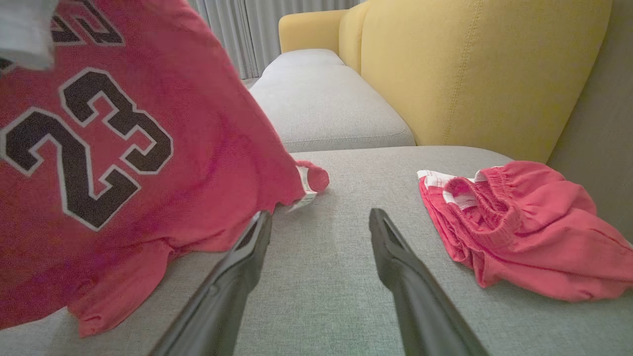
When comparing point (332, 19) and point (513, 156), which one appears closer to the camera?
point (513, 156)

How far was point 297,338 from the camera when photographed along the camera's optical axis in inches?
6.84

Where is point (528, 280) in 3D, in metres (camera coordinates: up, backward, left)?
(-0.064, -0.183, -0.164)

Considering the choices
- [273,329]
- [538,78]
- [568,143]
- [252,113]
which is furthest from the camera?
[568,143]

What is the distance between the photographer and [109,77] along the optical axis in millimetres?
157

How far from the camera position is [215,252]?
23.5 cm

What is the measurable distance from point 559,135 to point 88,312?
2.792 feet

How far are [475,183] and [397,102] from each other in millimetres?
592

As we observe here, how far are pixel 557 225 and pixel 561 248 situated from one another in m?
0.021

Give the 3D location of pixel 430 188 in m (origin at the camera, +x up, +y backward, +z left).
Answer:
(0.011, -0.289, -0.136)

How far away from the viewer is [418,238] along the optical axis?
24.0cm

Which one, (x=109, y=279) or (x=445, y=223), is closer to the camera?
(x=109, y=279)

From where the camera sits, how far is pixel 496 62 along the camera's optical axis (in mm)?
450

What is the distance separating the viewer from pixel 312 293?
19.9 centimetres

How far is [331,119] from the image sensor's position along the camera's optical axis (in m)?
0.622

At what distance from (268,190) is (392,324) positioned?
16.7 centimetres

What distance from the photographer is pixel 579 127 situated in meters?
0.505
